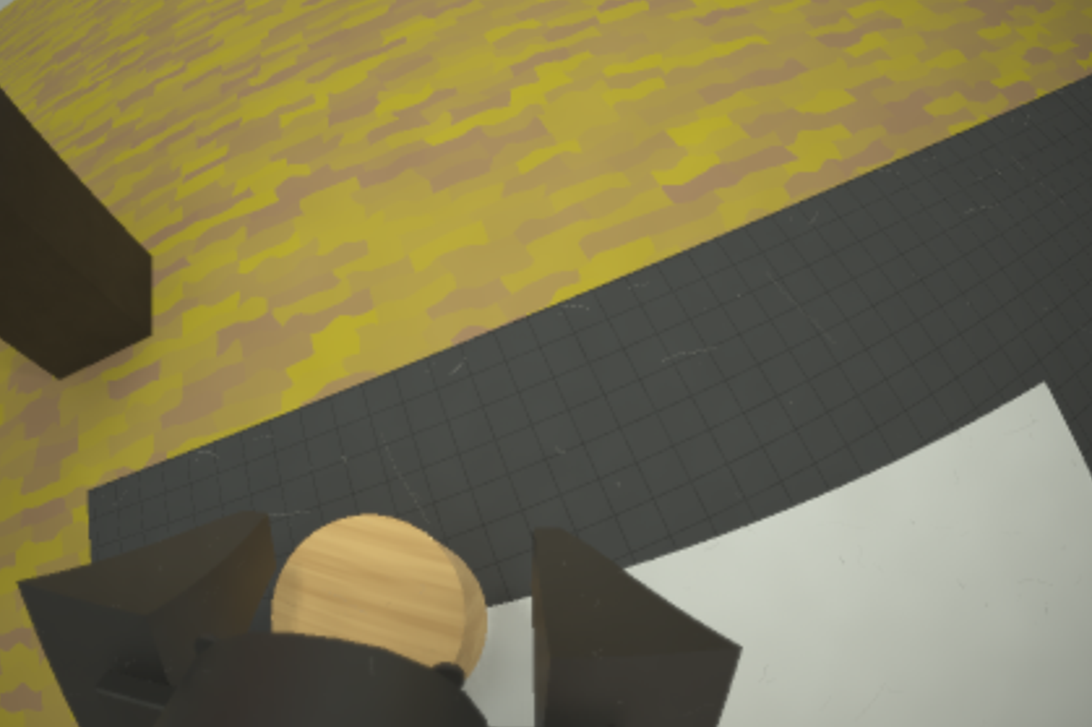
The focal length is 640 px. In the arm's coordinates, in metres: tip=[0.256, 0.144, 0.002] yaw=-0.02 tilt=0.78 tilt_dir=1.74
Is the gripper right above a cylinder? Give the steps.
Cylinder: pixel (384, 592)
Spot straight below the gripper: (445, 575)
Gap right in the picture ≈ -0.019 m
Gap up in the picture ≈ -0.005 m
Picture right, in the arm's axes = (cos(yaw), sin(yaw)) = (cos(-0.02), sin(-0.02)) = (1.000, -0.020)
Picture up, in the arm's axes = (-sin(yaw), cos(yaw)) = (0.020, 1.000)
Move = gap right × picture right + gap up × picture up = -0.019 × (1.000, -0.020) + (-0.005) × (0.020, 1.000) = (-0.019, -0.005) m
Goal = tip + move = (0.256, 0.144) + (-0.019, -0.005) = (0.237, 0.139) m
Distance to move = √((-0.019)² + (-0.005)²) = 0.01965 m
Lined up (within 0.02 m)? 0.01965 < 0.02, so yes
